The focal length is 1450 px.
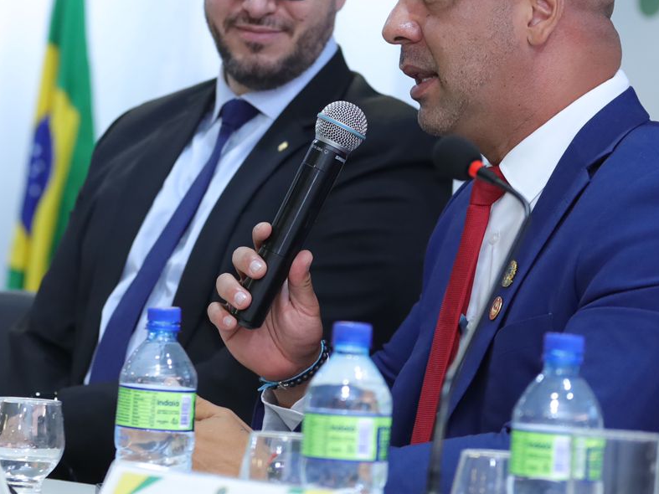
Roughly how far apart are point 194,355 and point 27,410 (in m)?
0.80

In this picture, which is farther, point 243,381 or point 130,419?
point 243,381

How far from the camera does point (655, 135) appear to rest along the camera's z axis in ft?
6.30

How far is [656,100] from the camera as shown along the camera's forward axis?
400cm

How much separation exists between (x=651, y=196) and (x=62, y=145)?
334 cm

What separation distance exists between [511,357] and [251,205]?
808 mm

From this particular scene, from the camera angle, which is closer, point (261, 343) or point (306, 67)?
point (261, 343)

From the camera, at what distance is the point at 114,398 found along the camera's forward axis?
226 centimetres

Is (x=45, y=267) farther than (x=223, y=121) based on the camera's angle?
Yes

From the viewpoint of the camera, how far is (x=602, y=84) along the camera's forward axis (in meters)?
2.05

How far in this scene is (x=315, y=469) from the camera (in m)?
1.37

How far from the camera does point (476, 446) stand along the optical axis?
1624mm

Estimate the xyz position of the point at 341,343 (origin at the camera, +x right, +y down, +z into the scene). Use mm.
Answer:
(11, 95, 1441)

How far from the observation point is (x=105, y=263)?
8.76ft

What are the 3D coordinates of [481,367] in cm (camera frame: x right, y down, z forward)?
(19, 15, 187)

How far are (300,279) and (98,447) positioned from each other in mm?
526

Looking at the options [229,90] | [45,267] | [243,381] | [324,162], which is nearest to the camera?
[324,162]

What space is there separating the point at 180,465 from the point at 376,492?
37 cm

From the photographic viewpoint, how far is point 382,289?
2447mm

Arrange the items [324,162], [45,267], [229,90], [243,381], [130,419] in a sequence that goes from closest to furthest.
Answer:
1. [130,419]
2. [324,162]
3. [243,381]
4. [229,90]
5. [45,267]

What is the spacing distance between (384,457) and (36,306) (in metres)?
1.50

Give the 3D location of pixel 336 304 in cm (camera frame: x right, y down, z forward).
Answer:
(1, 9, 240)

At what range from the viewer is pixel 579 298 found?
1.80 metres
